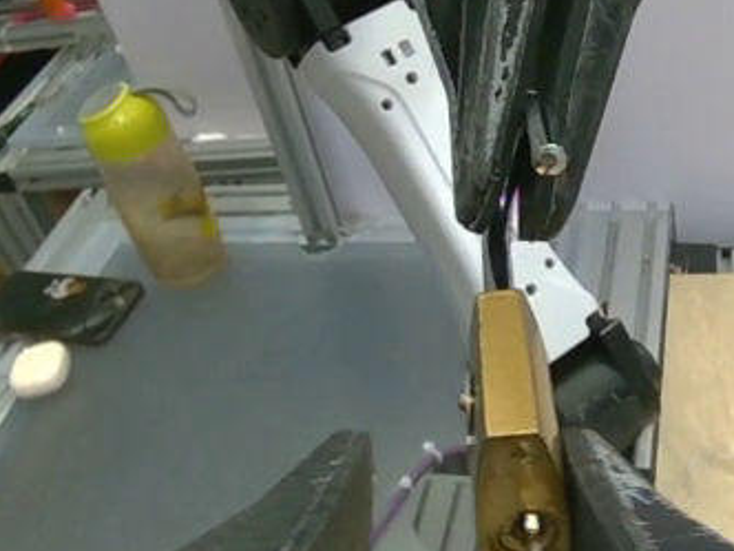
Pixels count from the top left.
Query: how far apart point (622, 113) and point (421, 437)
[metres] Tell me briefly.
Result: The distance separating point (622, 113) and point (421, 437) is roughly 0.295 m.
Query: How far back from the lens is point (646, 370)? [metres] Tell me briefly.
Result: Along the camera's viewing axis, point (646, 370) is 0.490 m out.
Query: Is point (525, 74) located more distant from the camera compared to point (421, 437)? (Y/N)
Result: N
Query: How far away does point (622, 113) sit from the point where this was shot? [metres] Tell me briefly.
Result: Point (622, 113) appears at a camera distance of 0.732 m.
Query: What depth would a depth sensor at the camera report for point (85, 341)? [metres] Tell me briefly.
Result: Point (85, 341) sits 0.825 m from the camera.
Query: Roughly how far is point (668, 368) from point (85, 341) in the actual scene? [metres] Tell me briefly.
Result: In the real scene, point (668, 368) and point (85, 341) are separated by 0.474 m, point to point.
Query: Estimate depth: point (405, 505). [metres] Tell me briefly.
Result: The distance from the camera to point (405, 505) is 0.622 m.
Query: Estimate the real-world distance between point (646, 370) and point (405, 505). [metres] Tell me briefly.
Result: The distance of point (646, 370) from point (405, 505) is about 0.205 m.
